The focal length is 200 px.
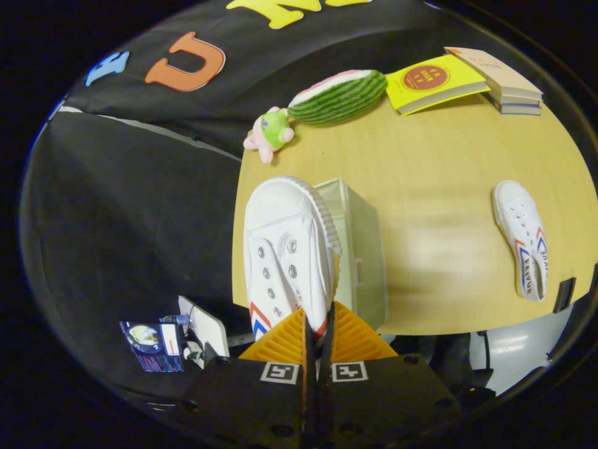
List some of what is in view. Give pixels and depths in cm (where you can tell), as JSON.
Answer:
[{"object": "watermelon-slice plush", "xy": [339, 95], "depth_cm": 38.4}, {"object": "wooden table", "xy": [431, 174], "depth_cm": 33.7}, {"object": "pale translucent storage box", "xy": [359, 249], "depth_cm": 27.9}, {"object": "stand", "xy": [204, 327], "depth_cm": 70.2}, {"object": "white canvas shoe", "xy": [286, 249]}, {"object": "yellow book", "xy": [431, 81]}]

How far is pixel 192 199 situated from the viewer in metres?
0.895

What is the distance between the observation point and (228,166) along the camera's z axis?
1013 millimetres

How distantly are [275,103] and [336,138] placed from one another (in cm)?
36.2

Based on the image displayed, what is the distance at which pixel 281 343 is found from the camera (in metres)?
0.090

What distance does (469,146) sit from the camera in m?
0.282

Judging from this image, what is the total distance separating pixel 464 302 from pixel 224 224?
108.6 centimetres

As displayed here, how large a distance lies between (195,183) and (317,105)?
29.05 inches

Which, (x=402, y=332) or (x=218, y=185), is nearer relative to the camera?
(x=402, y=332)

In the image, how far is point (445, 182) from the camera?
0.316m

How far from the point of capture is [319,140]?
0.550 meters

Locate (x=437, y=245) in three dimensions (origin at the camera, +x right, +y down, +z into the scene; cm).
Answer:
(25.2, 4.4, 30.2)

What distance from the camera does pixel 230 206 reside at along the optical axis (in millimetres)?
1064

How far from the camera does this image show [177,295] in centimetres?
86.4

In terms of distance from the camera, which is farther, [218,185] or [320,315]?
[218,185]

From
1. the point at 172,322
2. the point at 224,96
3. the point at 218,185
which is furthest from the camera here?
the point at 218,185

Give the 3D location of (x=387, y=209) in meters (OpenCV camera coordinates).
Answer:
(0.180, -0.037, 0.383)

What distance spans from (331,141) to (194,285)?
3.342 ft
